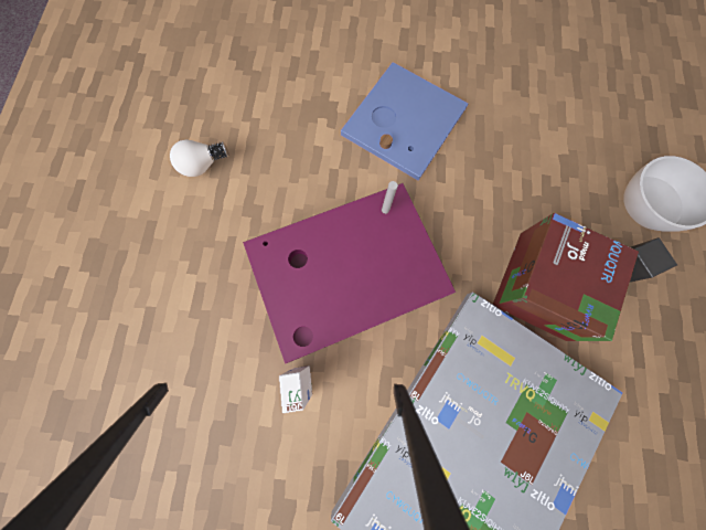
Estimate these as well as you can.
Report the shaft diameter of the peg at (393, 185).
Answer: 0.7 centimeters.
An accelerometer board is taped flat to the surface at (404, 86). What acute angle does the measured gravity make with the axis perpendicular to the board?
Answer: 0°.
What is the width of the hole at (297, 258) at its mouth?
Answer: 1.8 centimeters.
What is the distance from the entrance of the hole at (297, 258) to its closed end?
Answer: 1.6 centimeters.
